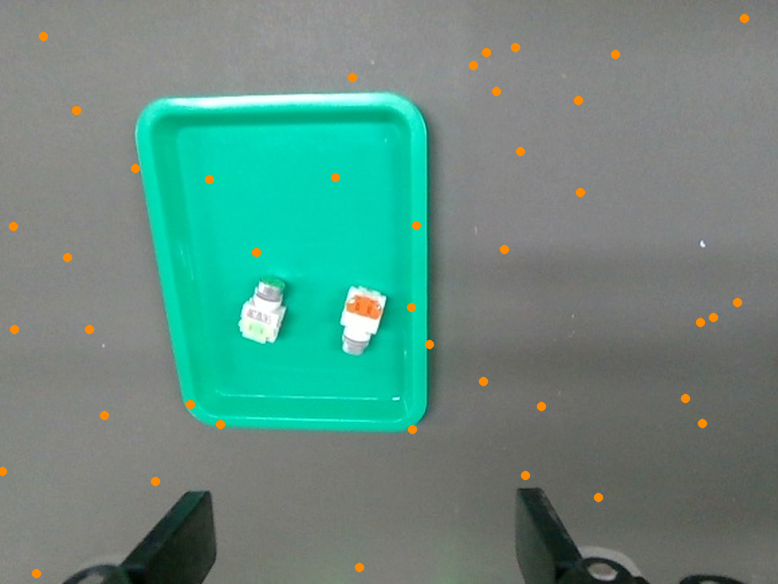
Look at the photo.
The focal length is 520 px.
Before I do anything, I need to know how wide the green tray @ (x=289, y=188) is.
Approximately 26.6 cm
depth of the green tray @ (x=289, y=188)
Approximately 50.1 cm
